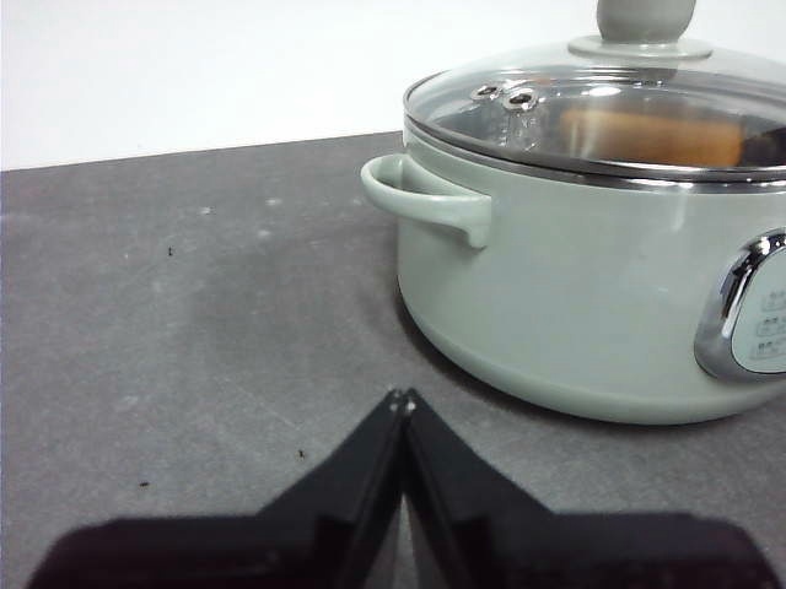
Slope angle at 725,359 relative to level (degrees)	78°
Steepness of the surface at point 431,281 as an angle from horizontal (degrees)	90°
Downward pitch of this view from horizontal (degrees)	32°
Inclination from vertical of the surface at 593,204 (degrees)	4°
